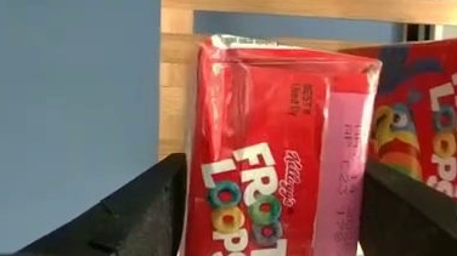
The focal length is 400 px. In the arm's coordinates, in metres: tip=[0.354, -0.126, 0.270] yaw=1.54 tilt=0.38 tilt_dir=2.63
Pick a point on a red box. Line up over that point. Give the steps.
Red box: at (271, 89)
Where the gripper would land: (273, 177)
Gap right in the picture ~ -0.006 m
Gap up in the picture ~ 0.024 m
Picture right, in the arm's axes = (cos(yaw), sin(yaw)) = (cos(1.54), sin(1.54)) = (0.031, 1.000)
Picture up, in the arm's axes = (-sin(yaw), cos(yaw)) = (-1.000, 0.031)
Move = gap right * picture right + gap up * picture up = -0.006 * (0.031, 1.000) + 0.024 * (-1.000, 0.031) = (-0.024, -0.005) m
Goal = tip + move = (0.354, -0.126) + (-0.024, -0.005) = (0.330, -0.131) m
Distance to move = sqrt((-0.024)**2 + (-0.005)**2) = 0.025 m
Lined up to begin with (within 0.02 m)? 0.025 >= 0.02, so no
